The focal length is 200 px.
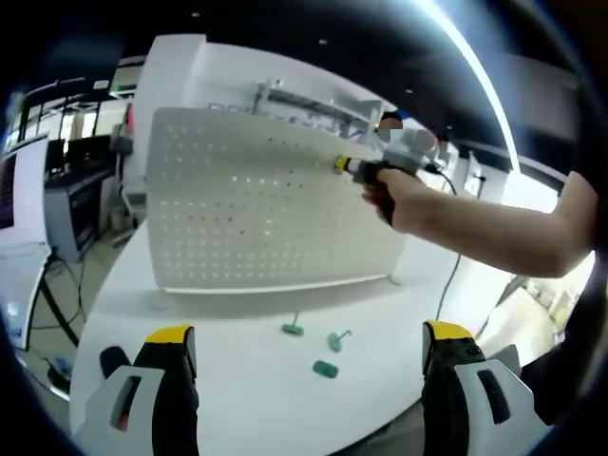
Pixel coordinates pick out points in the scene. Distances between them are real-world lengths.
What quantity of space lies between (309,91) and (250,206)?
292.0 cm

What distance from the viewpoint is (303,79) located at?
2.35 meters

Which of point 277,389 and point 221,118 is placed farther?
point 221,118

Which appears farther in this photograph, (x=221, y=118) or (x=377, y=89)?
(x=377, y=89)

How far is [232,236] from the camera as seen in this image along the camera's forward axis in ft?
1.22

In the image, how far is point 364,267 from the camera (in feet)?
1.91

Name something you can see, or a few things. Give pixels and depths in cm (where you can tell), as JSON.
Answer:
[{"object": "white table", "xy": [247, 380], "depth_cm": 24.2}, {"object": "cable", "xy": [451, 276]}, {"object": "white perforated mounting plate", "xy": [256, 214], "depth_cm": 37.5}]

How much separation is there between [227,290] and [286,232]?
0.19 meters

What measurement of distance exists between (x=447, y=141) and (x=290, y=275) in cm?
518.1

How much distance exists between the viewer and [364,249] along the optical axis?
1.791ft

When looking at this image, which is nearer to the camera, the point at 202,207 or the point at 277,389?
the point at 277,389

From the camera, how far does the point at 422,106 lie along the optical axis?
2.73m

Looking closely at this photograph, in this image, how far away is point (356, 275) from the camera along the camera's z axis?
0.58 meters

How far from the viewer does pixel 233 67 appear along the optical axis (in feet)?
6.29

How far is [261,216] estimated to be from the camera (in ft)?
1.25

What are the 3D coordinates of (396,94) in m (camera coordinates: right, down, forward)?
(1.543, -2.360, 2.632)

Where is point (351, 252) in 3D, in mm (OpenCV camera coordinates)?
(120, 55, 529)

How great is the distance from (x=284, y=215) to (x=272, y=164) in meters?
0.10
